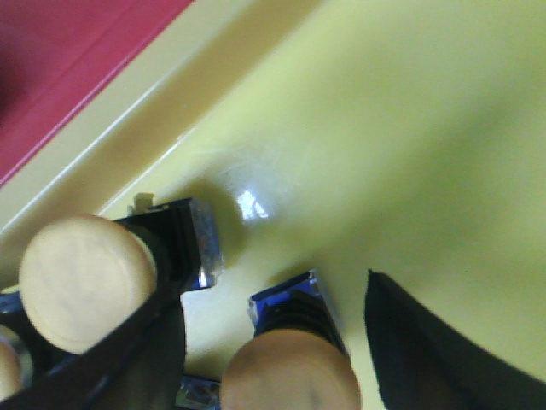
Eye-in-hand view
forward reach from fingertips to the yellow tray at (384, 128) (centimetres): 7.6
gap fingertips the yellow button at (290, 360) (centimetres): 1.4
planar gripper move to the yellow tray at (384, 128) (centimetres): right: 4.4 and up: 3.5
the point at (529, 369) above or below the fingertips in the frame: below
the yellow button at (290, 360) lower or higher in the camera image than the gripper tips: lower
